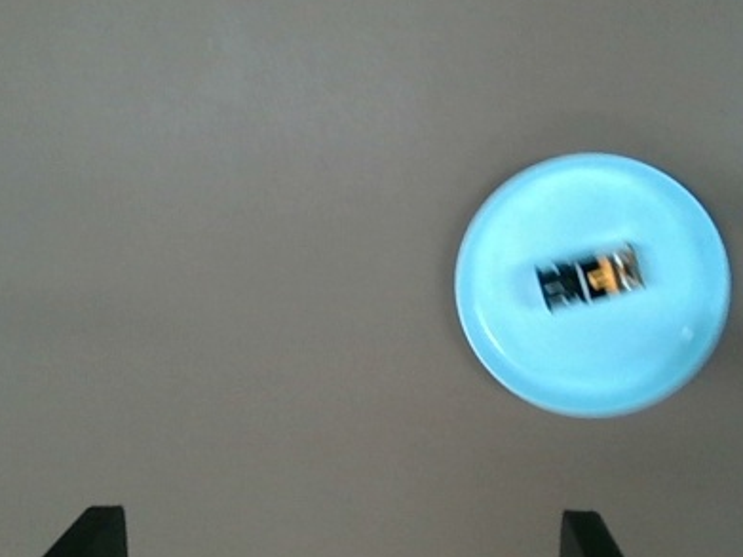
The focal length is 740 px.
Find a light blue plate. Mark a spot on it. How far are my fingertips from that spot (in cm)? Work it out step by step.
Where the fingertips would meet: at (343, 551), depth ≈ 16.4 cm
Light blue plate: at (605, 358), depth ≈ 53.3 cm
Ahead = object depth − fingertip depth = 53.3 − 16.4 = 36.9 cm
Right of the fingertips ≈ 16.6 cm
Down from the fingertips ≈ 0.0 cm
Straight-line distance = √(ahead² + right² + down²) = √(36.9² + 16.6² + 0.0²) = 40.5 cm
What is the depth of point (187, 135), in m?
0.56
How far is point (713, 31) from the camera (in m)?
0.49
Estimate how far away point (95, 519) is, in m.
0.14
